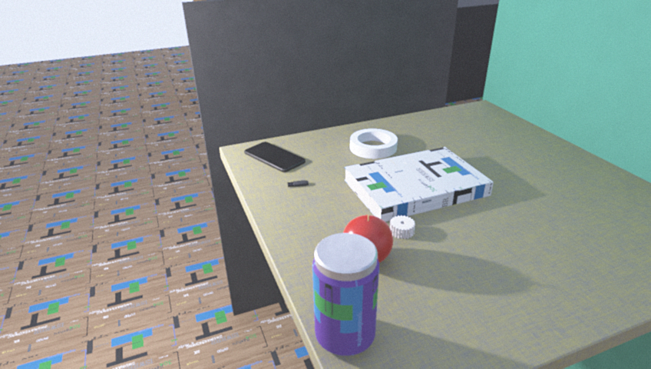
**Compute the depth of the point at (346,76) in camera coordinates.
(1) 0.70 m
(2) 1.35 m**
2

**Give the depth of the jar @ (345,293) relative to the camera.
(1) 0.51 m
(2) 1.08 m
(3) 1.57 m
(4) 0.74 m**
1

**How far is the book @ (416,183) to the point at (323,323)?
(1) 0.40 m
(2) 0.21 m**
1

**What's the range from the camera to the point at (577,105)?
(1) 0.14 m
(2) 0.27 m
(3) 1.04 m
(4) 0.53 m**
3

**Which of the phone @ (275,157) and the book @ (416,183) is at the front, depth-wise?
(1) the phone
(2) the book**
2

**How far into the scene is the point at (348,346), counting from the camera?
(1) 0.56 m
(2) 0.78 m**
1

**If you measured straight from the phone @ (275,157) to the jar @ (345,293) with a ruler, what would you get?
(1) 0.55 m
(2) 0.86 m**
1

**Camera distance of the point at (553,150)?
(1) 0.49 m
(2) 1.04 m
(3) 0.11 m
(4) 0.23 m**
2

